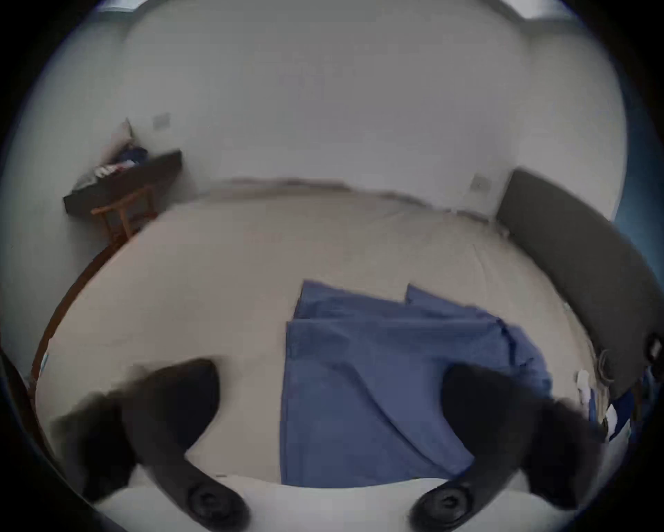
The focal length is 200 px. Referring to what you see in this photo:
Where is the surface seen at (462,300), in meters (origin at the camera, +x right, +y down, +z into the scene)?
(0.345, 0.090, 0.442)

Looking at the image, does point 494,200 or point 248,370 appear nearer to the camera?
point 248,370

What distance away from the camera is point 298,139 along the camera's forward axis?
0.908 meters

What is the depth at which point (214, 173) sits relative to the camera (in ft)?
3.256

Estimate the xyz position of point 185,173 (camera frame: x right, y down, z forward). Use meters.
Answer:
(-0.962, -0.615, 0.966)

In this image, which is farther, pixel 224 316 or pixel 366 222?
pixel 366 222

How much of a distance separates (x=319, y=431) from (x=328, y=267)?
0.376 m

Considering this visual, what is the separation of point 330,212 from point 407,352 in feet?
2.093

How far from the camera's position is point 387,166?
0.997 metres

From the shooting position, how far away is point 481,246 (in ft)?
2.426

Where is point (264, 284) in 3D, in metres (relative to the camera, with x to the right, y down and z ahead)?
(-0.147, 0.039, 0.409)

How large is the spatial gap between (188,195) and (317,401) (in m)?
1.462

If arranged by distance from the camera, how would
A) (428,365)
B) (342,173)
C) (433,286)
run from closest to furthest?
1. (428,365)
2. (433,286)
3. (342,173)

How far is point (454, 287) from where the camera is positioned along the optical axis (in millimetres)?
481

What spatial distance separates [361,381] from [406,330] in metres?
0.104

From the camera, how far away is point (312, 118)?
0.838 metres

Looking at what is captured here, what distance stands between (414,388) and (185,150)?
1.503 meters

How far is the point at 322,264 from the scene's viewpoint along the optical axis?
0.492m

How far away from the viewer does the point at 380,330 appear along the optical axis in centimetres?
24.7

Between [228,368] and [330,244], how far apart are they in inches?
16.36

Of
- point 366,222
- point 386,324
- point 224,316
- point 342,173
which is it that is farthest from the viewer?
point 342,173

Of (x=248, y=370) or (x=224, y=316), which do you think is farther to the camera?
(x=224, y=316)

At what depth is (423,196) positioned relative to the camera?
1.098 metres
